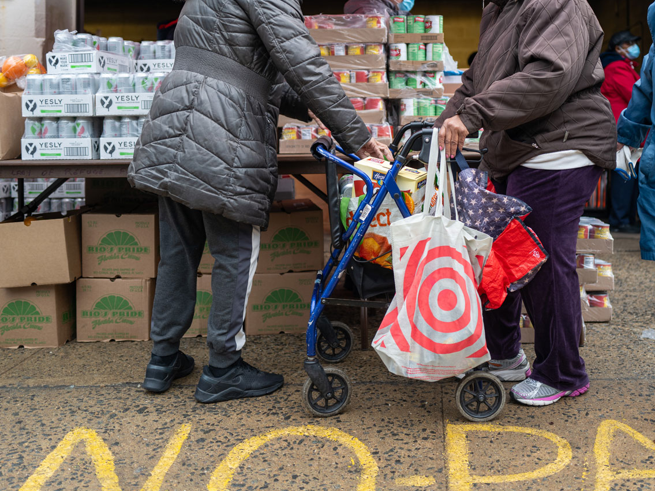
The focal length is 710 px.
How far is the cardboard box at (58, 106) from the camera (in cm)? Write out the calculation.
Opposite edges: (21, 105), (94, 105)
Real size ≈ 37.4 cm
Size in the image = 94 - 21 = 73 px
Distance from the camera = focal length · real size / size in the image = 710 · 37.4 / 73 = 363.8 cm
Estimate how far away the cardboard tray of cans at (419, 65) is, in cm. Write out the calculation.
Opposite edges: (388, 65), (443, 66)
Real size ≈ 33.7 cm
Size in the image = √((443 - 388)² + (66 - 65)²) = 55 px
Distance from the camera = focal length · real size / size in the image = 710 · 33.7 / 55 = 435.0 cm
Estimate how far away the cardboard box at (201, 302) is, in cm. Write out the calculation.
Opposite edges: (209, 274), (195, 337)
Real size ≈ 34.3 cm
Size in the image = √((209 - 195)² + (337 - 274)²) = 65 px
Distance from the camera = focal length · real size / size in the image = 710 · 34.3 / 65 = 374.7 cm
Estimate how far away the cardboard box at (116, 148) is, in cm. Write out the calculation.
Opposite edges: (99, 148), (134, 148)
Real size ≈ 17.9 cm
Size in the image = 134 - 99 = 35 px
Distance from the camera = focal length · real size / size in the image = 710 · 17.9 / 35 = 363.1 cm
